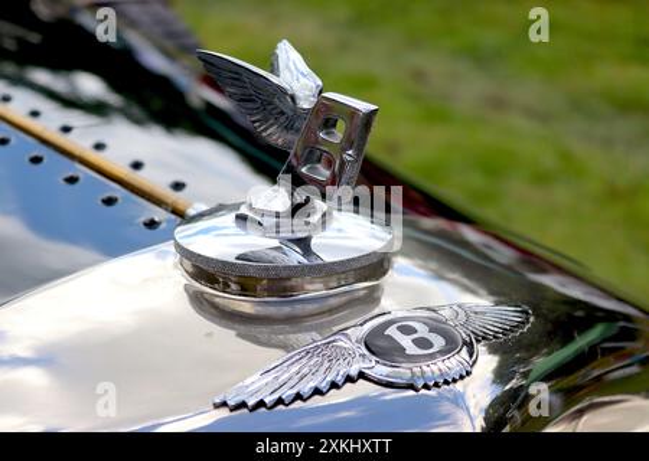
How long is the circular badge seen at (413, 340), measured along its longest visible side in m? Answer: approx. 0.042 meters
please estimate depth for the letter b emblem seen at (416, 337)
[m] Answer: approx. 0.716 meters
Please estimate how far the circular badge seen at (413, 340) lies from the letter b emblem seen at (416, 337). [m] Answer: approx. 0.003 meters
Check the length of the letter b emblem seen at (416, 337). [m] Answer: approx. 0.025 meters
